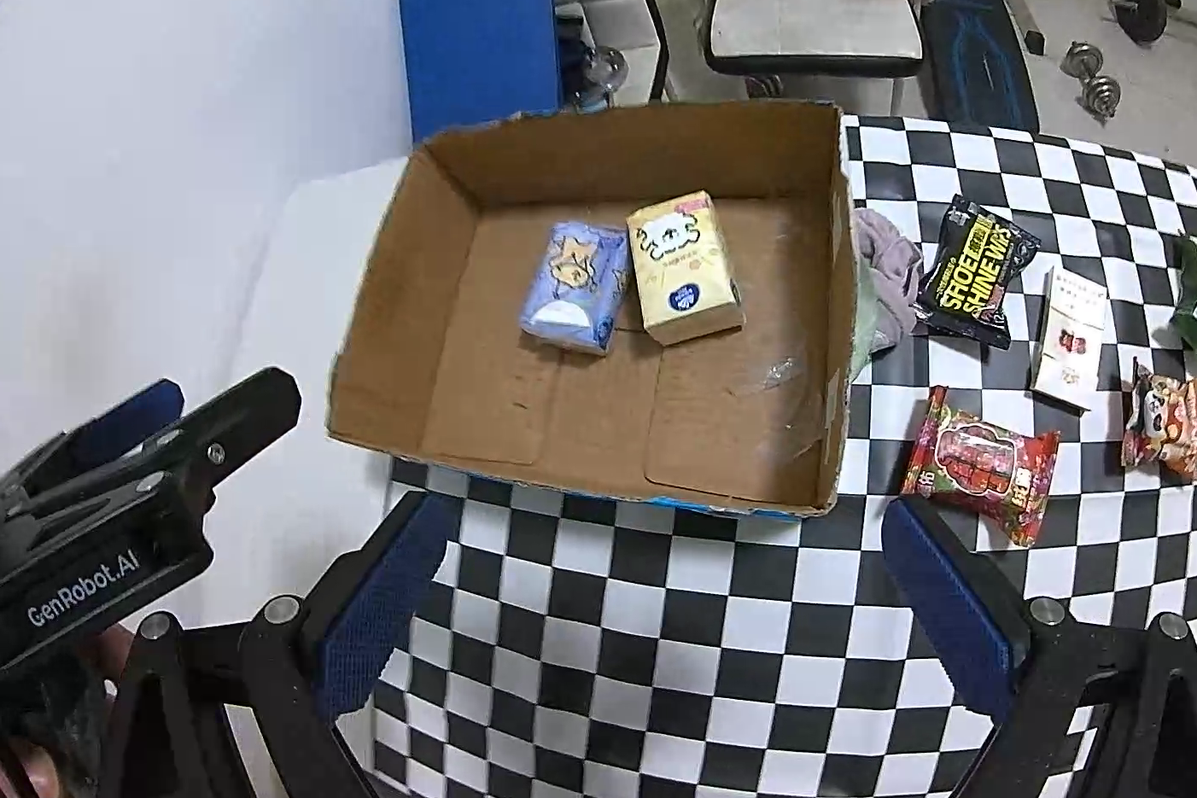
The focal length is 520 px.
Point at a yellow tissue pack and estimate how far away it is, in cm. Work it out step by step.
Position in the image: (684, 270)
Edge pixels: (662, 202), (698, 337)
Span in pixels = √((698 - 662)² + (337 - 202)²) = 140 px
Physical span ≈ 9.9 cm
Distance = focal length · physical span / span in pixels = 520 · 9.9 / 140 = 36.8 cm
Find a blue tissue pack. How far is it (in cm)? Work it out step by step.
Position in the image: (575, 287)
Edge pixels: (559, 347), (595, 225)
Span in pixels = √((595 - 559)² + (347 - 225)²) = 127 px
Physical span ≈ 9.8 cm
Distance = focal length · physical span / span in pixels = 520 · 9.8 / 127 = 40.1 cm
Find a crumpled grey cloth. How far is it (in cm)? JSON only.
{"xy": [889, 270], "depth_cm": 33.4}
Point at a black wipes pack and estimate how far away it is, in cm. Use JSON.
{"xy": [978, 270], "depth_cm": 33.2}
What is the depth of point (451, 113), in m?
0.825
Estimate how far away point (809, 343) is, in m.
0.356
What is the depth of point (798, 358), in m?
0.355
